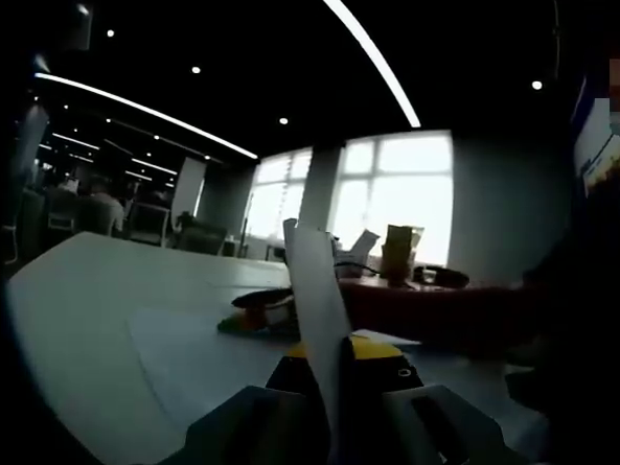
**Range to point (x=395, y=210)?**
261.3 cm

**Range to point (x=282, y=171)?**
430.2 cm

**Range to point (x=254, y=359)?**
20.0 cm

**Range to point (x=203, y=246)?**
118.1 cm

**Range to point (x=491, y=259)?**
170.6 cm

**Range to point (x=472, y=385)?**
14.9 cm

